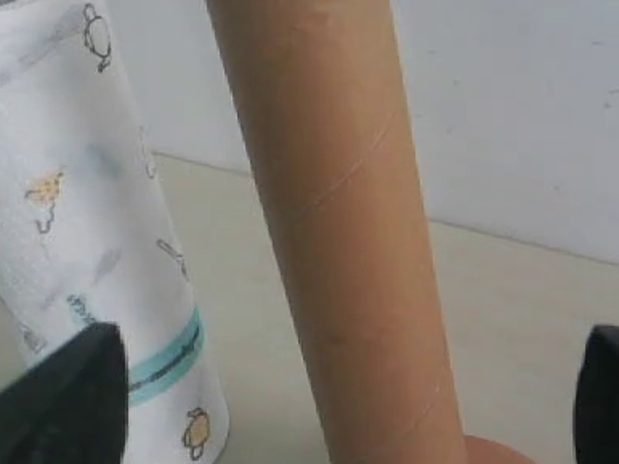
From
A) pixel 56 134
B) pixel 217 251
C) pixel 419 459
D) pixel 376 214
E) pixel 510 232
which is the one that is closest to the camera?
pixel 376 214

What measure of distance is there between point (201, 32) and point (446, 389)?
0.442 m

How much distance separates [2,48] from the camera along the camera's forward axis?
0.298 metres

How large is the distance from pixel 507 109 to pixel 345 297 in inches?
11.22

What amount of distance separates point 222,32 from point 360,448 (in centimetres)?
14.9

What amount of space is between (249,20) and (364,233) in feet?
0.222

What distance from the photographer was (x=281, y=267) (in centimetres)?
24.5

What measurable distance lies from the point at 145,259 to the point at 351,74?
0.187 metres

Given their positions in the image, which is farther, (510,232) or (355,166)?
(510,232)

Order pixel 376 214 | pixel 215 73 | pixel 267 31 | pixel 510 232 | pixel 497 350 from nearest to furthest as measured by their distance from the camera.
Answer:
pixel 267 31 < pixel 376 214 < pixel 497 350 < pixel 510 232 < pixel 215 73

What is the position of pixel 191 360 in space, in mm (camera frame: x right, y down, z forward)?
(-56, 61, 394)

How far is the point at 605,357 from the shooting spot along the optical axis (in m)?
0.106

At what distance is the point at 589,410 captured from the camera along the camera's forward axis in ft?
0.370

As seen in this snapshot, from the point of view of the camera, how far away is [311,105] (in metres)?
0.202

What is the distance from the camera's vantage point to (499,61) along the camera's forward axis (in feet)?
1.527

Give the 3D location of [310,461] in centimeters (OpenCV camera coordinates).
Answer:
(0.1, 11.5, 41.1)

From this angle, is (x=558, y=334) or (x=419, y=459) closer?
(x=419, y=459)

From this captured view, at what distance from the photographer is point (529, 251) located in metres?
0.523

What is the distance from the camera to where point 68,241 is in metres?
0.335

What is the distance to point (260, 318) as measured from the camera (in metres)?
0.520

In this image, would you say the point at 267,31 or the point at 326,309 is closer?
the point at 267,31

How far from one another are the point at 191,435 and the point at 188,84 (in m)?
0.362

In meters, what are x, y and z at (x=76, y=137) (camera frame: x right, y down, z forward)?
(-0.093, -0.038, 0.321)
